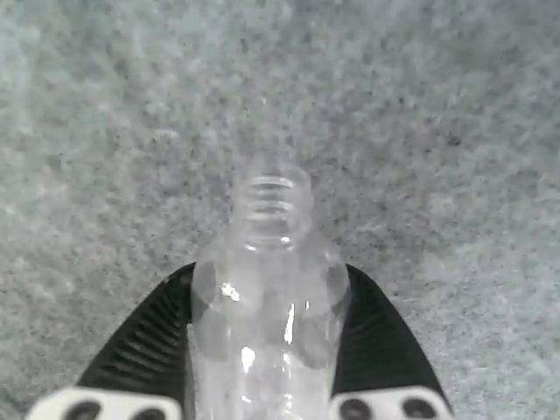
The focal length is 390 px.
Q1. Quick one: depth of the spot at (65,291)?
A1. 13.9 cm

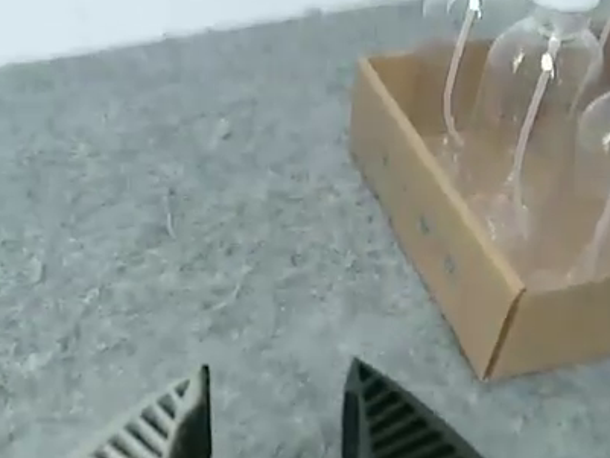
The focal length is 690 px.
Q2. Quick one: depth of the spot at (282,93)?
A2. 43.5 cm

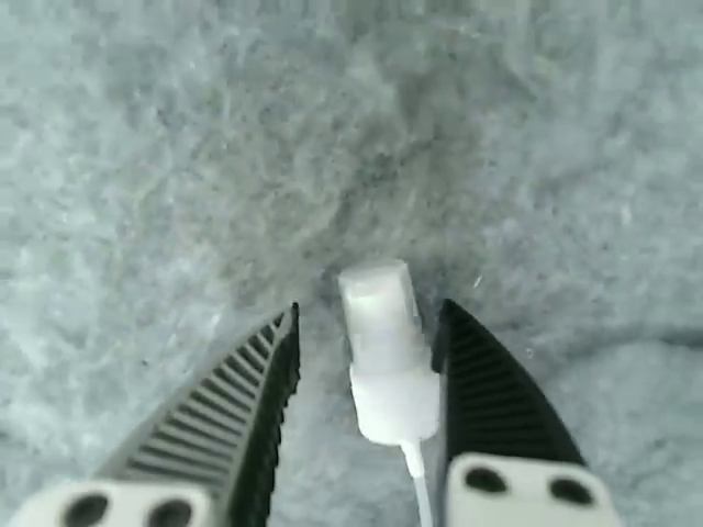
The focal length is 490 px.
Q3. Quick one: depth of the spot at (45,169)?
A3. 12.3 cm

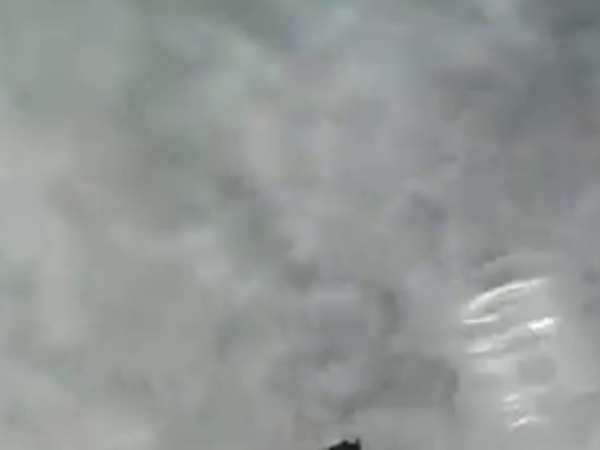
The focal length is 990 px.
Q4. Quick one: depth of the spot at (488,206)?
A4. 13.6 cm

